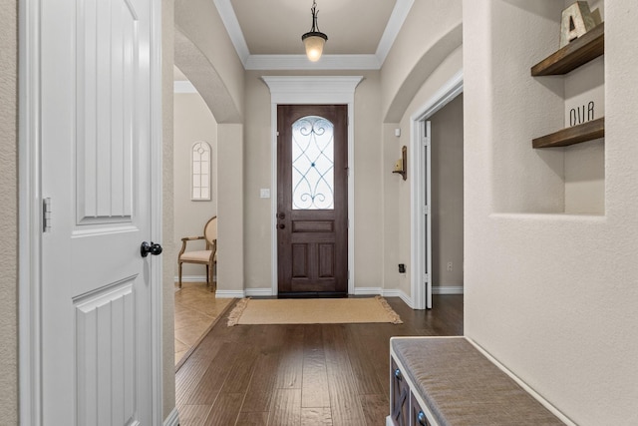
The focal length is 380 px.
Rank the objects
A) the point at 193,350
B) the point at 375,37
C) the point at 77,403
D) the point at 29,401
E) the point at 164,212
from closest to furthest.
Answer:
the point at 29,401, the point at 77,403, the point at 164,212, the point at 193,350, the point at 375,37

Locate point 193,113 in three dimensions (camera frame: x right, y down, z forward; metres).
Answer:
(-1.82, -1.45, 5.51)

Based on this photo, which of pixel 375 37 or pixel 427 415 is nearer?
pixel 427 415

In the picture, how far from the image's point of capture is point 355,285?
489cm

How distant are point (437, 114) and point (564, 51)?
3.48 m

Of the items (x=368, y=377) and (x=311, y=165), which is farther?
(x=311, y=165)

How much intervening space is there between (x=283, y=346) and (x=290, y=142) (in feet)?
9.01

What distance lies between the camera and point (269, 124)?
4.86 m

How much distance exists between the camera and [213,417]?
6.38 feet

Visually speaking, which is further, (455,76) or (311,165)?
(311,165)

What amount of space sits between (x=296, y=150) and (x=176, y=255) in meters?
2.44

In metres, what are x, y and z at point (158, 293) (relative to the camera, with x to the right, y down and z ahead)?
(-0.71, 0.36, 1.68)

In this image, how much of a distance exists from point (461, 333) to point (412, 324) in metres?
0.46

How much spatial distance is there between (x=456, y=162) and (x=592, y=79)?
3.37 meters

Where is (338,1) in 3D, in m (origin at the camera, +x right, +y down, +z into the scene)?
(0.18, -1.96, 3.51)

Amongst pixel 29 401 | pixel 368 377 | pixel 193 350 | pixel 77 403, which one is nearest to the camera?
pixel 29 401

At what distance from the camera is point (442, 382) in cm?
131

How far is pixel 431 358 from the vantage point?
4.97 ft

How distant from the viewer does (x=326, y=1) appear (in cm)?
349

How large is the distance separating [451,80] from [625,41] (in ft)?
7.12

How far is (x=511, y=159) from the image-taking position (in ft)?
5.24

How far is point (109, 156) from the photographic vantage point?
129 centimetres

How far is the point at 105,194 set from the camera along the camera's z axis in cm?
127
